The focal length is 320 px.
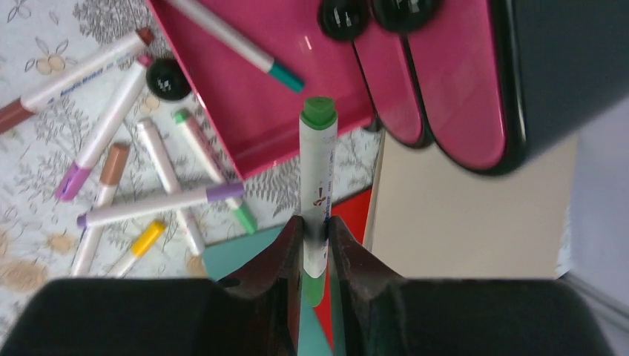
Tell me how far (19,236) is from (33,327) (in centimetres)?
28.8

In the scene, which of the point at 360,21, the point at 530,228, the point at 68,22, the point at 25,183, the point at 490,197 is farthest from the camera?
the point at 530,228

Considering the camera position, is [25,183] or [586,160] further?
[586,160]

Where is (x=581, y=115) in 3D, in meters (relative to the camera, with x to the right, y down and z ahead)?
(0.125, -0.031, 0.150)

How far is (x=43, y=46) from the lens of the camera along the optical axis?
20.8cm

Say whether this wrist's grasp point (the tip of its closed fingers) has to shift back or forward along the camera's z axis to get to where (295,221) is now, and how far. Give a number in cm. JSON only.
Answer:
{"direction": "back", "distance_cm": 2.0}

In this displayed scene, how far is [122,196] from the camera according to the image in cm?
25.6

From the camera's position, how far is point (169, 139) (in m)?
0.255

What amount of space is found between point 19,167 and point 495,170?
12.14 inches

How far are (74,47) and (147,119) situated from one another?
0.062 meters

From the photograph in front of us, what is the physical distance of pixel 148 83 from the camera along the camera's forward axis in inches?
8.41

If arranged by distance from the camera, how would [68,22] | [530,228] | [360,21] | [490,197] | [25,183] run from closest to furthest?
[360,21] → [68,22] → [25,183] → [490,197] → [530,228]

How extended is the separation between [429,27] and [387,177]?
18.6 cm

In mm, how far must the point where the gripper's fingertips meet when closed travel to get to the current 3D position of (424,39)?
102

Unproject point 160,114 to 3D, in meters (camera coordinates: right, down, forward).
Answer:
(-0.121, -0.052, 0.247)

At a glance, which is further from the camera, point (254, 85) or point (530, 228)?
point (530, 228)

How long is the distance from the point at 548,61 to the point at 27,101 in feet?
0.962

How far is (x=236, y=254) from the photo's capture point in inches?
12.06

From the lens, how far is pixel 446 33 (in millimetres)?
142

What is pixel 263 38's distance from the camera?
24.4 centimetres

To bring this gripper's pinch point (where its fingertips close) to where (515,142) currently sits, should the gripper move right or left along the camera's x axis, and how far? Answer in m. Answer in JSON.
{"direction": "right", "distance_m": 0.092}

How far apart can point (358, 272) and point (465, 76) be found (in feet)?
0.372

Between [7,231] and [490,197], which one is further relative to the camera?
[490,197]

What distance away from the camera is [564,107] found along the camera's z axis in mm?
143

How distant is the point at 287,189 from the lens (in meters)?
0.307

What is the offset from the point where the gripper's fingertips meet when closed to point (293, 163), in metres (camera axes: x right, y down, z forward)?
(-0.022, -0.035, 0.151)

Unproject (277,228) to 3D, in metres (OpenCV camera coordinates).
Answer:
(-0.039, 0.045, 0.313)
